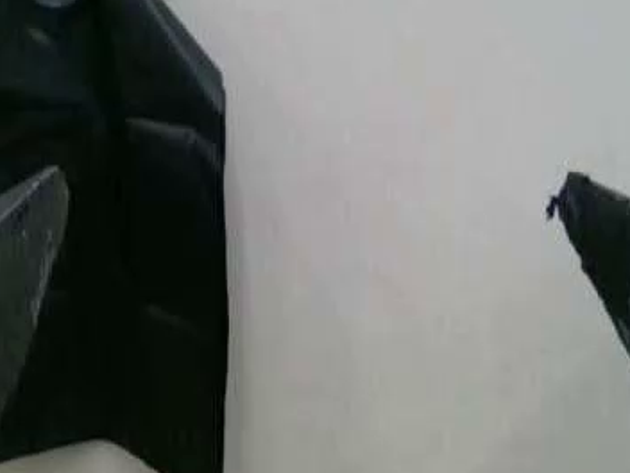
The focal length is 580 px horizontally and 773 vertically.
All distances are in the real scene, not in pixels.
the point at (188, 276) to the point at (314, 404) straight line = 0.153 meters.
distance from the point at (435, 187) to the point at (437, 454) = 0.186 meters.
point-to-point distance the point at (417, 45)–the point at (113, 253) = 0.278 meters.
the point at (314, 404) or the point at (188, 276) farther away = The point at (314, 404).
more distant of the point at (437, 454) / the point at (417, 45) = The point at (437, 454).
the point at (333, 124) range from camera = 0.475 meters.
